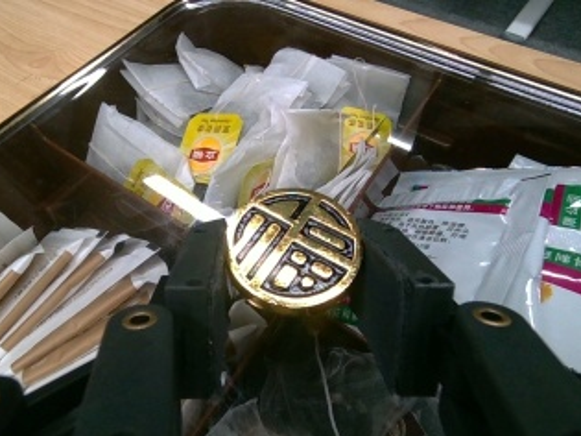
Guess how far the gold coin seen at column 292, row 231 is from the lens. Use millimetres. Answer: Looks like 90 mm.
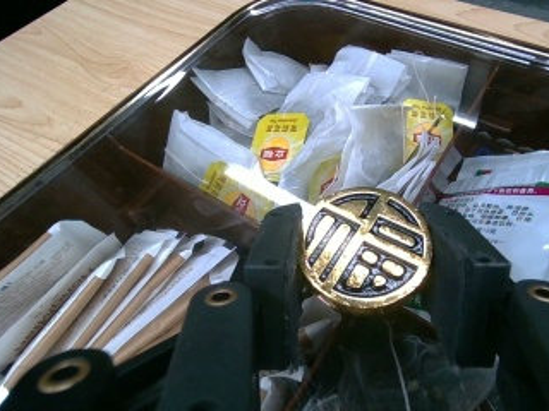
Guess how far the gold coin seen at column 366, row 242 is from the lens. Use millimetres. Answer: Looks like 86 mm.
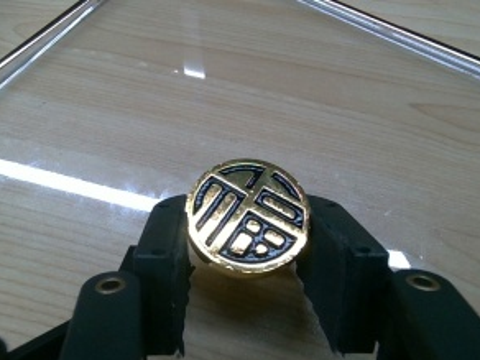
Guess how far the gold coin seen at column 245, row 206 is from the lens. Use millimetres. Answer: Looks like 87 mm.
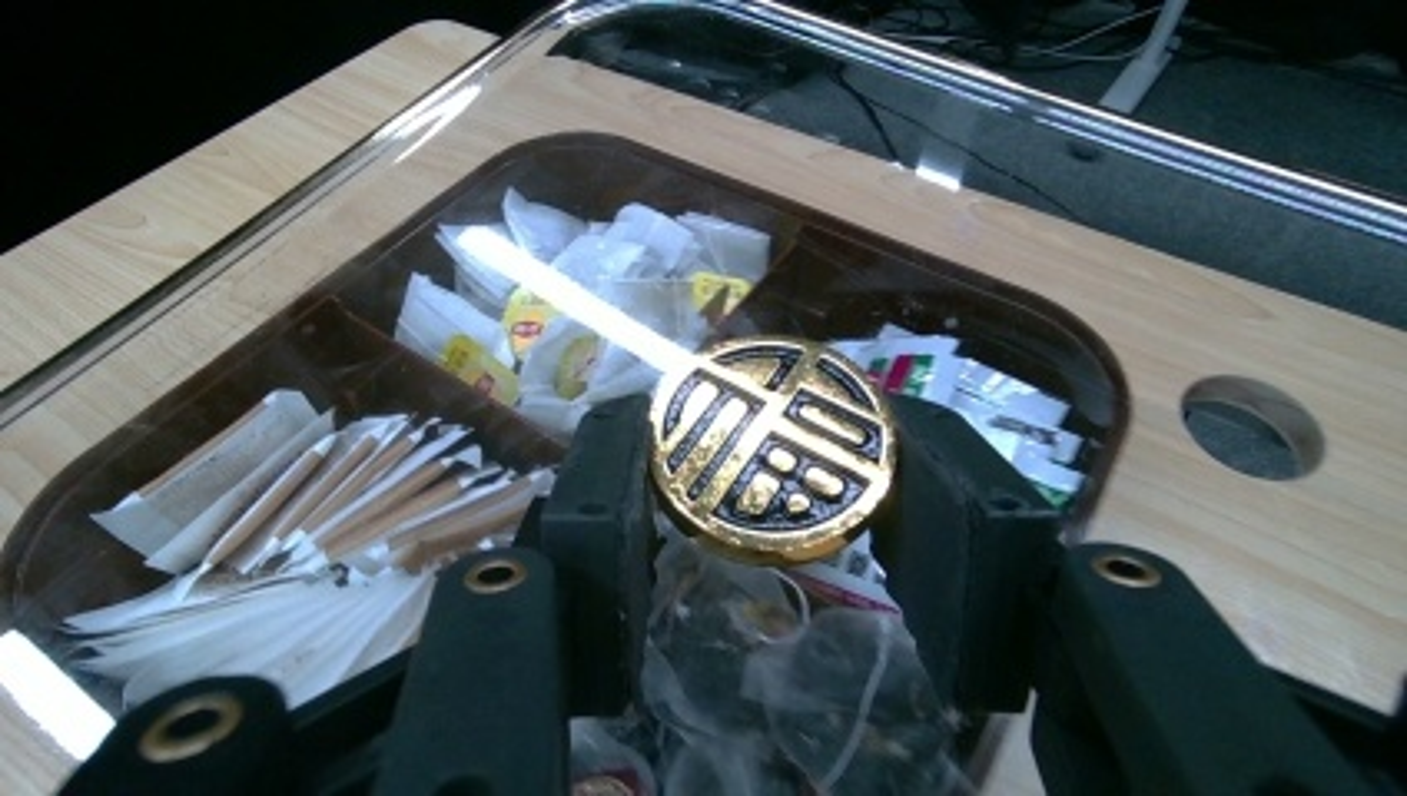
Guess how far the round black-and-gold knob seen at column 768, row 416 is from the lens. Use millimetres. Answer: Looks like 93 mm.
